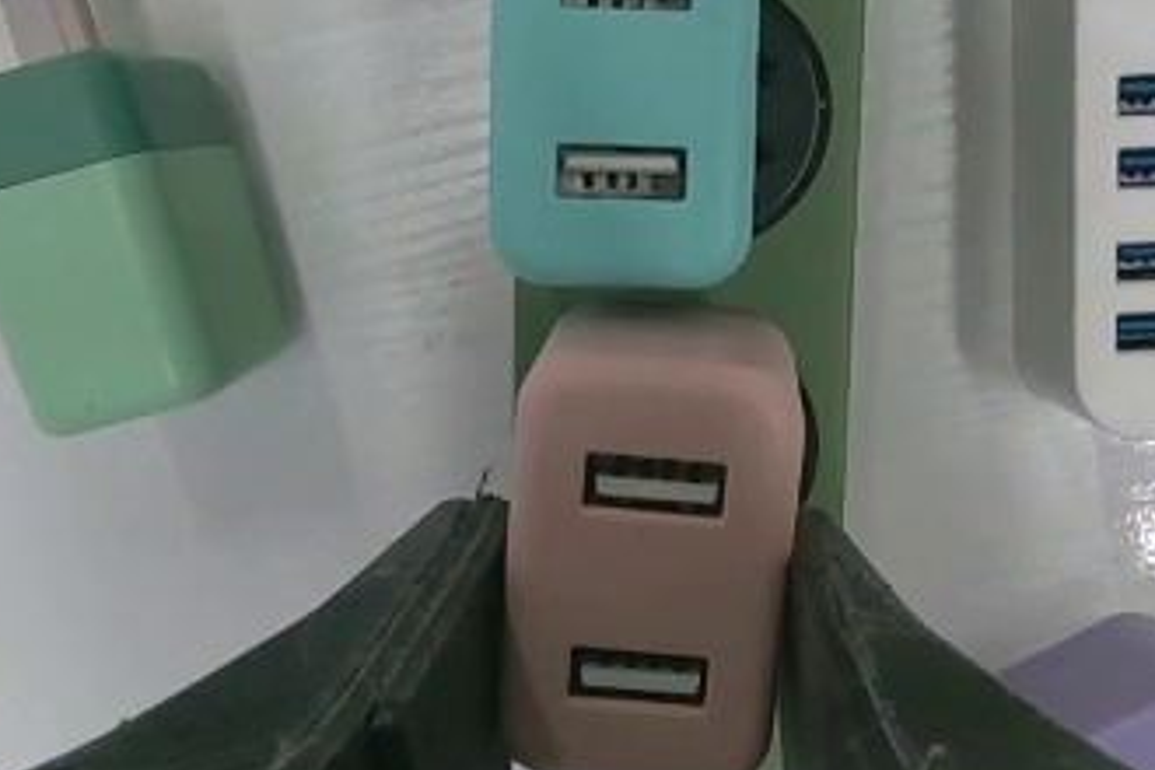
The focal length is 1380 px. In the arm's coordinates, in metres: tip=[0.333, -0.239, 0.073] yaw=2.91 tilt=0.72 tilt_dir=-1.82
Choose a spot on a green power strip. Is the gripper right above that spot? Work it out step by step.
Green power strip: at (817, 274)
Going straight down, the gripper lands at: (645, 522)
Gap right in the image ≈ 0.022 m
Gap up in the image ≈ 0.024 m
Image right, in the arm's axes = (cos(yaw), sin(yaw)) = (cos(2.91), sin(2.91)) = (-0.973, 0.230)
Image up, in the arm's axes = (-sin(yaw), cos(yaw)) = (-0.230, -0.973)
Move = gap right × image right + gap up × image up = 0.022 × (-0.973, 0.230) + 0.024 × (-0.230, -0.973) = (-0.027, -0.018) m
Goal = tip + move = (0.333, -0.239) + (-0.027, -0.018) = (0.306, -0.257) m
Length of the move = √((-0.027)² + (-0.018)²) = 0.032 m
Lined up (within 0.02 m)? 0.032 ≥ 0.02, so no
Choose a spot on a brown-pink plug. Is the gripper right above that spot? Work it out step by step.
Brown-pink plug: at (652, 554)
Going straight down, the gripper lands at: (645, 522)
Gap right in the image ≈ 0.002 m
Gap up in the image ≈ 0.005 m (measured parallel to the ground, though from here the point appears below the landing spot)
Image right, in the arm's axes = (cos(yaw), sin(yaw)) = (cos(2.91), sin(2.91)) = (-0.973, 0.230)
Image up, in the arm's axes = (-sin(yaw), cos(yaw)) = (-0.230, -0.973)
Move = gap right × image right + gap up × image up = 0.002 × (-0.973, 0.230) + 0.005 × (-0.230, -0.973) = (-0.003, -0.004) m
Goal = tip + move = (0.333, -0.239) + (-0.003, -0.004) = (0.330, -0.243) m
Length of the move = √((-0.003)² + (-0.004)²) = 0.005 m
Lined up (within 0.02 m)? 0.005 < 0.02, so yes
